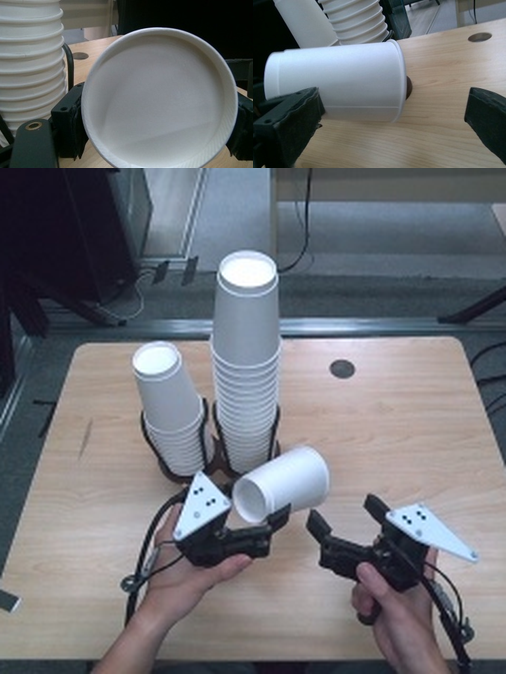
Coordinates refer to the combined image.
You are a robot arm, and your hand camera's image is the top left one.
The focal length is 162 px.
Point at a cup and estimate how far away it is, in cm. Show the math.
Position in the image: (159, 99)
Opposite edges: (81, 102), (237, 102)
Apparent span = 237 - 81 = 156 px
Actual span: about 7.1 cm
Distance = focal length * actual span / apparent span = 162 * 7.1 / 156 = 7.4 cm
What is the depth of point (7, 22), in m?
0.113
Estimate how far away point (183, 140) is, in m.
0.081
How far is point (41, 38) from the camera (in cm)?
13.3
